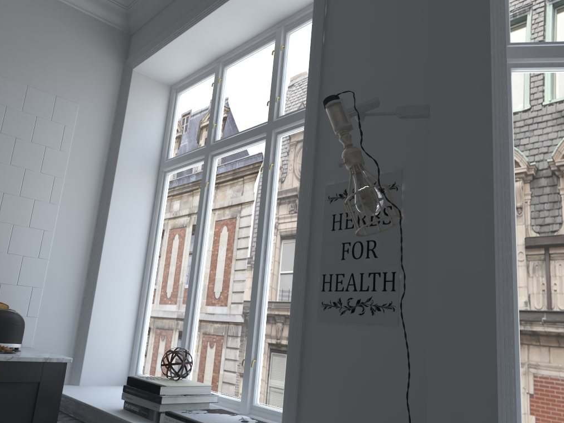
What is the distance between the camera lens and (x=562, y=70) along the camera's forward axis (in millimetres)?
1741

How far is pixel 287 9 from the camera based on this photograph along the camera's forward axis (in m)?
2.59

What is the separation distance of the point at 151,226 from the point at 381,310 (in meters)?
2.20

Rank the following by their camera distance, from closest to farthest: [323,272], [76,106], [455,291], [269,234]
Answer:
[455,291]
[323,272]
[269,234]
[76,106]

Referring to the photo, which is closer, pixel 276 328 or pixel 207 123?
pixel 276 328

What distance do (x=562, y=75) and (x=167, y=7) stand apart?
7.61 feet

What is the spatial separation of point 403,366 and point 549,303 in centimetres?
57

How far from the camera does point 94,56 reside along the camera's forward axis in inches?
128

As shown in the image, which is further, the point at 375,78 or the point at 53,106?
the point at 53,106

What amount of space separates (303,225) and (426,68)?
2.14 feet

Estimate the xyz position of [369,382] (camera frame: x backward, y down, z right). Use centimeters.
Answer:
(-141, 49, 25)

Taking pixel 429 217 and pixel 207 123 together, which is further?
pixel 207 123

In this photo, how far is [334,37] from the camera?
186 centimetres

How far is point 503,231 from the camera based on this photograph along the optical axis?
1.39m

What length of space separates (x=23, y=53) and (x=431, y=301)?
2910mm

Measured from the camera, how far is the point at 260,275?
7.78 feet

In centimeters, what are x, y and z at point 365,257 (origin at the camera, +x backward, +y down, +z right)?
(-152, 14, 26)

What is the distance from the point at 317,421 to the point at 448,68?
42.4 inches

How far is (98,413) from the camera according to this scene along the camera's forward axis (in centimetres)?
226

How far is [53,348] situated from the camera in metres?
2.88

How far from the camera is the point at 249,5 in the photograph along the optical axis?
2.58 meters

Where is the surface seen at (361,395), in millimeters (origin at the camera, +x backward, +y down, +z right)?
(-1423, 526, 229)

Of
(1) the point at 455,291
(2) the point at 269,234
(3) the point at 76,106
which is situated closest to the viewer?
(1) the point at 455,291
